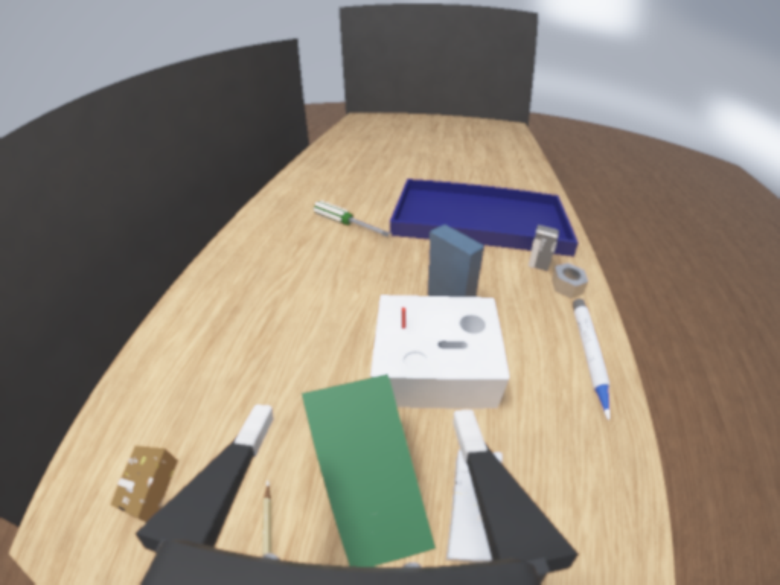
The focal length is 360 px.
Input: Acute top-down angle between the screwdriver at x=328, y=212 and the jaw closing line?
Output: Approx. 39°
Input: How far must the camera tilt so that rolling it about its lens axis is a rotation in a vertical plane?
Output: Approx. 41°
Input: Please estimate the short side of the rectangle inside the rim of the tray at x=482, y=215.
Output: Approx. 13.8 centimetres
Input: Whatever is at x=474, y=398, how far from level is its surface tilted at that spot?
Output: Approx. 90°
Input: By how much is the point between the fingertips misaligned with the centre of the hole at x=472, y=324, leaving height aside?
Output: Approx. 14.8 centimetres
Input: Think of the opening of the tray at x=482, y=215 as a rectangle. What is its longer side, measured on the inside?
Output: Approx. 24.6 centimetres
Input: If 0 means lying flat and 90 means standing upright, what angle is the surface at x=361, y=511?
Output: Approx. 31°
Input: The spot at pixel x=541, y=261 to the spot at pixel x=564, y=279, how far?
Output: Approx. 4.6 centimetres
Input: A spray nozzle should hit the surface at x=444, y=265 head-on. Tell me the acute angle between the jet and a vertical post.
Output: Approx. 90°
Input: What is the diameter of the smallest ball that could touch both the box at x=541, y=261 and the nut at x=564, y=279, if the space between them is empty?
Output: Approx. 1.4 centimetres
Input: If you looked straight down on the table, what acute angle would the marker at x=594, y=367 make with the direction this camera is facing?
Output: Approx. 10°
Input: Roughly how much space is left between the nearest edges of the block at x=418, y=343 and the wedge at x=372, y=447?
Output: Approx. 1.3 centimetres
